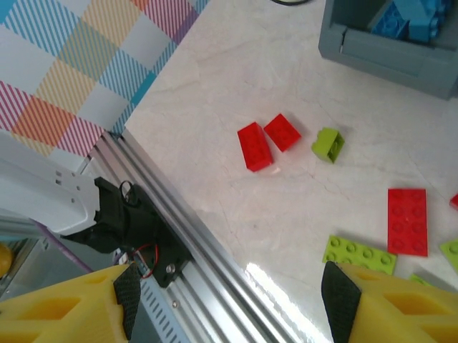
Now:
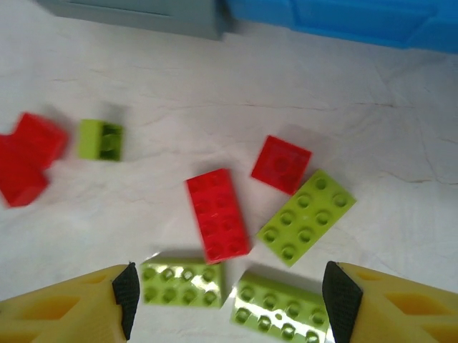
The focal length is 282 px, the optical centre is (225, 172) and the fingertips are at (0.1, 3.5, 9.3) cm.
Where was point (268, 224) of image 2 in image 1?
[454, 241]
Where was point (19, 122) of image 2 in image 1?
[273, 119]
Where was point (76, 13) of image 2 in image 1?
[341, 60]
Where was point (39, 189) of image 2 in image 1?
[267, 164]
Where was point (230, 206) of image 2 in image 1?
[423, 217]
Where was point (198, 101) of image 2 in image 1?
[412, 139]
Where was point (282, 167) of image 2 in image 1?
out of view
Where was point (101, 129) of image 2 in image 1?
[335, 137]
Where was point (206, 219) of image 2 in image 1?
[397, 220]
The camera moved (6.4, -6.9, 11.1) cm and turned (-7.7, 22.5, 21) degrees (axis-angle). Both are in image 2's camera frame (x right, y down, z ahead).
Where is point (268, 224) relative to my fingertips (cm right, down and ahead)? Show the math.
In image 1: (454, 241)
Lens distortion: small
Without the rotation = (454, 241) rotated by (7.7, -22.5, -21) degrees = (311, 142)
Disparity in y = 142 - 224 = -82 px
Pixels from centre = 142 - 172 = -30 px
Depth = (focal length · move down - pixels from centre · move ahead) / disparity = (282 · (-6.9) - (-30) · 11.1) / (-82) = (-1945.8 - (-333)) / (-82) = -1612.8 / (-82) = 19.7 cm
Right of the camera = (x - centre x) · depth / focal length = (268 - 225) · 19.7 / 282 = 3.0 cm
Down from the camera = (y - centre y) · depth / focal length = (224 - 172) · 19.7 / 282 = 3.6 cm
Offset = (right, down, depth) - fingertips = (3.0, 3.6, 19.7) - (0.1, 3.5, 9.3) = (2.9, 0.1, 10.4) cm
Between the fingers? no
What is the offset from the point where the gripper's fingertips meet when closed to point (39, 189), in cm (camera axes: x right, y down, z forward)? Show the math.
In image 1: (267, 164)
Lens distortion: small
Without the rotation = (267, 164) rotated by (7.7, -22.5, -21) degrees = (144, 131)
Disparity in x = 144 - 39 = 105 px
Pixels from centre = 144 - 225 = -81 px
Depth = (focal length · move right - pixels from centre · move ahead) / disparity = (282 · 6.4 - (-81) · 11.1) / 105 = (1804.8 - (-899.1)) / 105 = 2703.9 / 105 = 25.8 cm
Right of the camera ≈ -17.2 cm
Down from the camera ≈ 1.6 cm
Offset = (right, down, depth) - fingertips = (-17.2, 1.6, 25.8) - (0.1, 3.5, 9.3) = (-17.3, -1.9, 16.5) cm
Between the fingers? no
